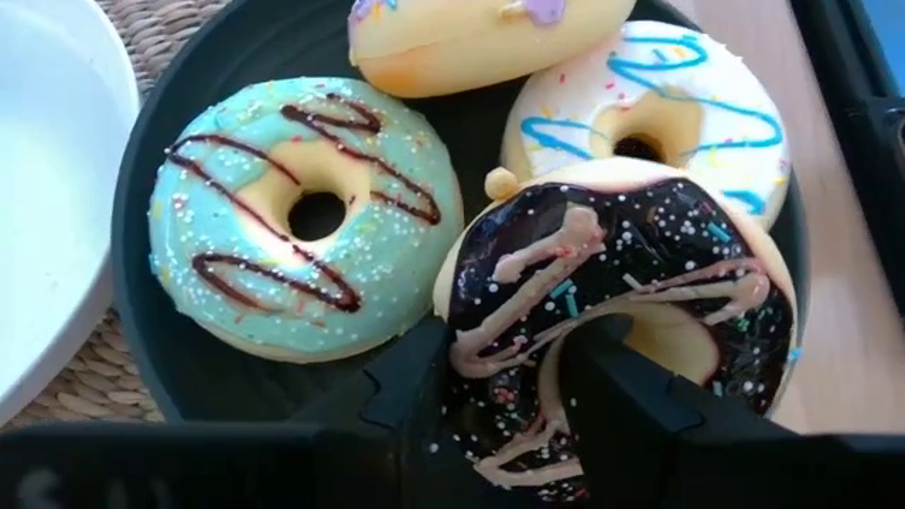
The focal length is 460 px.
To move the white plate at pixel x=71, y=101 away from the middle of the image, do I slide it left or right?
left
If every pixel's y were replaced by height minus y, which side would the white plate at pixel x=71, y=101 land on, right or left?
left
